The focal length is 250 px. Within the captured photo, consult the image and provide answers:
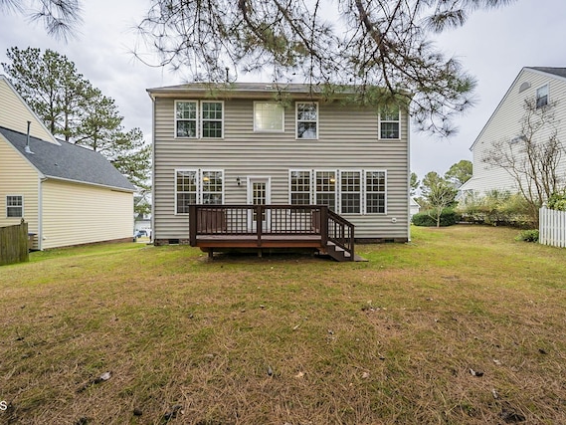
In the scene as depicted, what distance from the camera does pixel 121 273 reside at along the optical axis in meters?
5.60

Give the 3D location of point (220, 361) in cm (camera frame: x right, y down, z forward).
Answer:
(-56, 134, 228)

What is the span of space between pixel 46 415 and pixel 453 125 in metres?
5.93

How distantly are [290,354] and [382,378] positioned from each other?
0.81 m

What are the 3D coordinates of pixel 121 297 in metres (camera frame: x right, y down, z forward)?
(-2.48, 1.31, 3.98)

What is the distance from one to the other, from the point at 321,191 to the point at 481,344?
7327 mm

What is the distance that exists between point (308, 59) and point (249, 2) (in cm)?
122

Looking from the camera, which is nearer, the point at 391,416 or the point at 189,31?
the point at 391,416

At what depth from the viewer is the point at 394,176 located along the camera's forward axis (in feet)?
31.2

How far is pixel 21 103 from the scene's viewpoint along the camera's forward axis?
507 inches

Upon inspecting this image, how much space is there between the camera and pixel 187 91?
29.2 ft

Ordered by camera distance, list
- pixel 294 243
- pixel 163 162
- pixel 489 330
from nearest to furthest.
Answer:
pixel 489 330 → pixel 294 243 → pixel 163 162

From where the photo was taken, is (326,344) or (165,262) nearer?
(326,344)

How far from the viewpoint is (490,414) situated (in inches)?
64.9

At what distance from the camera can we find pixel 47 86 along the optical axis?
61.5 ft

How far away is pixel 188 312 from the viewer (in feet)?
11.0

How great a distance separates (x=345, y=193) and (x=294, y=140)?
2763 mm

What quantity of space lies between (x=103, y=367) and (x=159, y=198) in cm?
789

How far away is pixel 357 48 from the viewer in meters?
4.02

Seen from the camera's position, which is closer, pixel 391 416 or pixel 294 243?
pixel 391 416

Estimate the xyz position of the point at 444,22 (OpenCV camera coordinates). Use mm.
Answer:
(2301, -2705, 3492)

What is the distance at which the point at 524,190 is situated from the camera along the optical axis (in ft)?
42.9

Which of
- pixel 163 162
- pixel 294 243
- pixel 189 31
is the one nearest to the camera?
pixel 189 31
